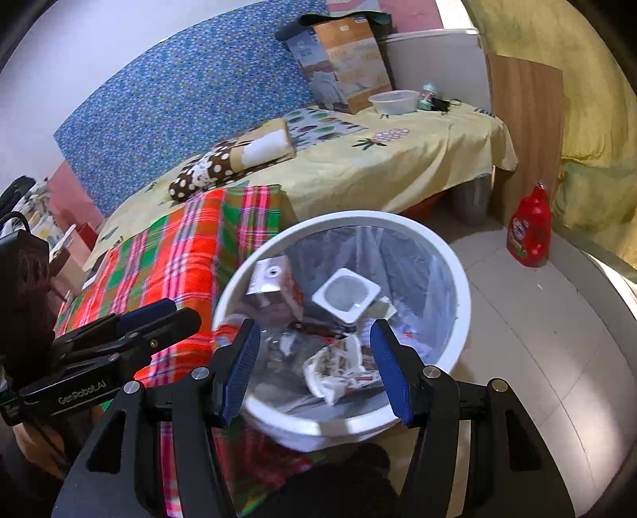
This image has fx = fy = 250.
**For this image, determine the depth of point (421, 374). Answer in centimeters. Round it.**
~7 centimeters.

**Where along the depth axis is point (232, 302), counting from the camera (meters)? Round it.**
~0.25 meters.

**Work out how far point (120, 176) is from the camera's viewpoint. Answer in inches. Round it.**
~46 inches.

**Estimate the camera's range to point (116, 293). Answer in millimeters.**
~355 millimeters.

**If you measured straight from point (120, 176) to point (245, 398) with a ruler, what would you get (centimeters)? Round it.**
~170 centimeters.

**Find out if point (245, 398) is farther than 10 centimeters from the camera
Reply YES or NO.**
YES.

